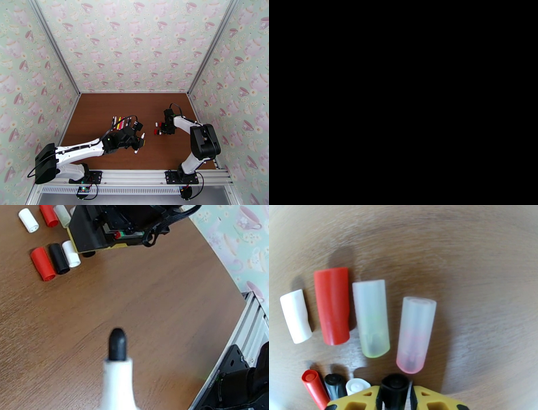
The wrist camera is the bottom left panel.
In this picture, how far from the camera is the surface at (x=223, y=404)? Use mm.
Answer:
Around 332 mm.
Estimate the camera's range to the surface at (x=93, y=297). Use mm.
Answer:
Around 296 mm.
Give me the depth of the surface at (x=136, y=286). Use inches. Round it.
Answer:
Around 14 in.
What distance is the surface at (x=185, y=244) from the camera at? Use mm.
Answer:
Around 460 mm.
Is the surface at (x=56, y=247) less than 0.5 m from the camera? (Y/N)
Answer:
Y.
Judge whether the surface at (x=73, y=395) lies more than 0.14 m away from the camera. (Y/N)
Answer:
Y.
